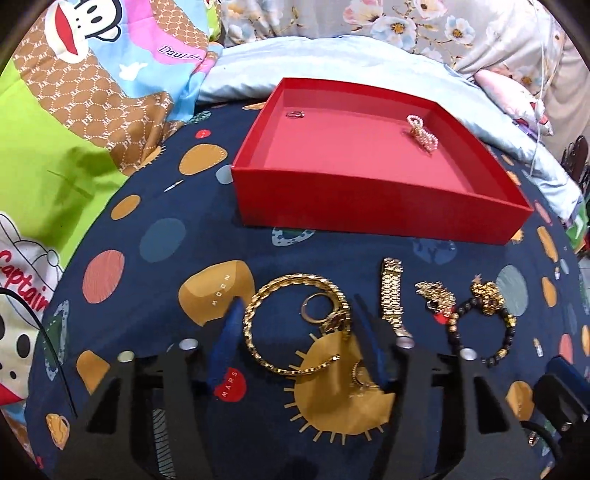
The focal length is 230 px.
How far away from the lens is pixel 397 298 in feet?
0.420

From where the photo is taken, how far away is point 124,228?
160 mm

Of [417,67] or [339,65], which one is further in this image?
[417,67]

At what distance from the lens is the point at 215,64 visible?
0.427 metres

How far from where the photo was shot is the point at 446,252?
0.479ft

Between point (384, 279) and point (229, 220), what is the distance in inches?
4.59

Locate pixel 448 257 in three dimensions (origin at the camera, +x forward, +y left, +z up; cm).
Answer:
(14.3, -11.6, -1.4)

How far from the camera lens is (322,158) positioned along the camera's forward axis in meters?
0.213

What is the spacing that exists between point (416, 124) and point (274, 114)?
0.187 m

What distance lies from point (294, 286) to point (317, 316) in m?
0.023

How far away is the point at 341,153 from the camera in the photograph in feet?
0.722

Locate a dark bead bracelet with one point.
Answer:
[479,325]

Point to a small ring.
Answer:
(295, 115)

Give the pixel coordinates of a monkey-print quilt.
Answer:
(74, 110)

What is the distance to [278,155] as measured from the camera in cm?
21.4

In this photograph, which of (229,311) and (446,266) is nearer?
(229,311)

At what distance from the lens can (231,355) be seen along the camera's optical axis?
8.8cm

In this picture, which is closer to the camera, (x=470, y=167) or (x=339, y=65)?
(x=470, y=167)

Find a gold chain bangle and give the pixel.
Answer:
(257, 317)

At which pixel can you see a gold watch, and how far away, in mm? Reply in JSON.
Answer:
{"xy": [391, 295], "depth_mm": 129}

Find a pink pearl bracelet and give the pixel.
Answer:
(422, 133)

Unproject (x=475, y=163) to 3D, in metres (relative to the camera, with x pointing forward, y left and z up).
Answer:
(0.192, -0.210, 0.089)

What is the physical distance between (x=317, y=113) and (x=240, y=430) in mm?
346
